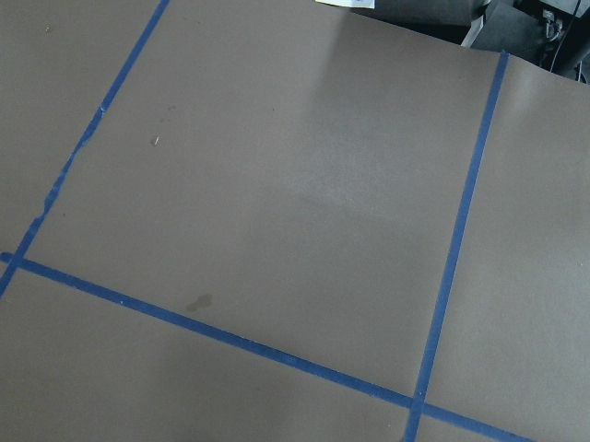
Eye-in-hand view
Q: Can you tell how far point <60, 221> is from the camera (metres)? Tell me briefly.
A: Maybe 0.424 meters.
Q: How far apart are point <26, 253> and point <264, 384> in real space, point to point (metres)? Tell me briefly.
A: That's roughly 0.262 meters.
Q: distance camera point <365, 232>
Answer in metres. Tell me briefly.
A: Estimated at 0.432 meters.
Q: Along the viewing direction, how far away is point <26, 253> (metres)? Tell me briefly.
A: It's 0.413 meters away.
